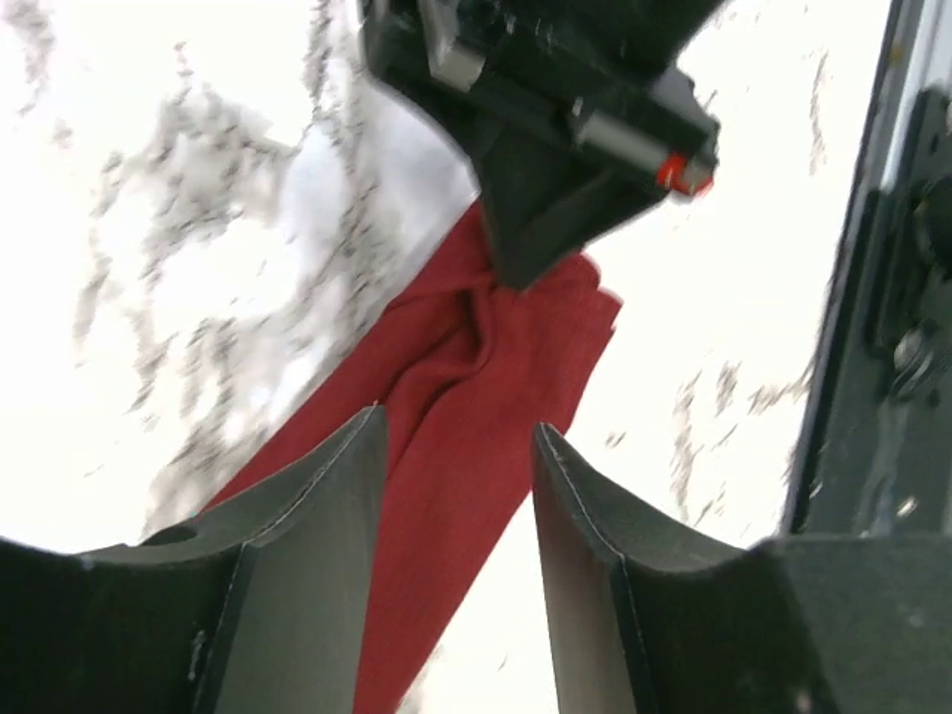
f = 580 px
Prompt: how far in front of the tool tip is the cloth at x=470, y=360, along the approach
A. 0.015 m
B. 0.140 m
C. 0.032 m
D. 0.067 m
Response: D. 0.067 m

